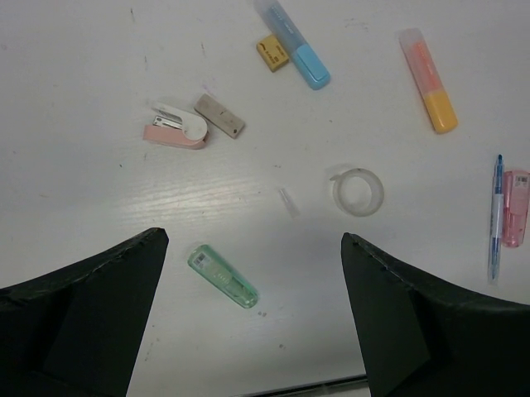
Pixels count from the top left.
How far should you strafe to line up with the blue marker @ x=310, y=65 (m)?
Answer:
right: 0.052 m
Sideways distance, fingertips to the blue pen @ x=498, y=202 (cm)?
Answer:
right: 26.2 cm
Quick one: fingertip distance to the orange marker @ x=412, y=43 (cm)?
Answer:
32.5 cm
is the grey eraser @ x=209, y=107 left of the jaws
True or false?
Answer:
true
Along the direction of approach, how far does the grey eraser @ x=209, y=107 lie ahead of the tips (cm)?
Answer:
21.1 cm
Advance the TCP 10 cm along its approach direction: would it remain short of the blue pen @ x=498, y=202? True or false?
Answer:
true
